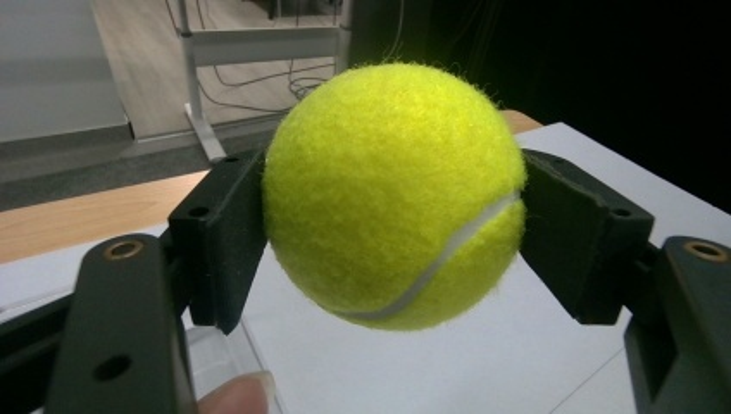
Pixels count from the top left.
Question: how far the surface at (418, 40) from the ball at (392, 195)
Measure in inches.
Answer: About 76.6 inches.

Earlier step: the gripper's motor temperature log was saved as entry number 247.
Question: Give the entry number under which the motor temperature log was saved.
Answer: The motor temperature log was saved as entry number 247.

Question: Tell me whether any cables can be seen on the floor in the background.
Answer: Yes, there are cables on the floor in the background.

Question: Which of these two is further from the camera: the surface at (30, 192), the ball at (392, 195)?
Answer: The surface at (30, 192).

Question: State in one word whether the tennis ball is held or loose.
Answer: Held

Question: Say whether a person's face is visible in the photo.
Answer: No, no face is visible.

